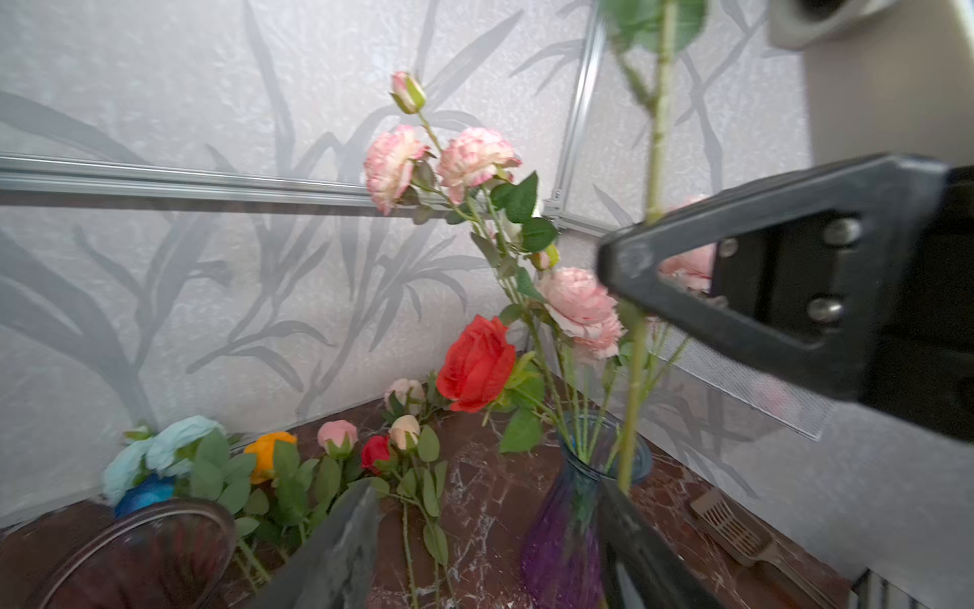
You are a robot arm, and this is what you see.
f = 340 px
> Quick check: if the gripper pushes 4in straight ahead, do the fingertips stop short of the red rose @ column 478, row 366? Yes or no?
Yes.
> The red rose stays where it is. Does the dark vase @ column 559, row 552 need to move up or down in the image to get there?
Up.
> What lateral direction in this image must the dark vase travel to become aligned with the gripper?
Left.
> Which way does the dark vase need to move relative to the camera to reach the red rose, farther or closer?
Closer.
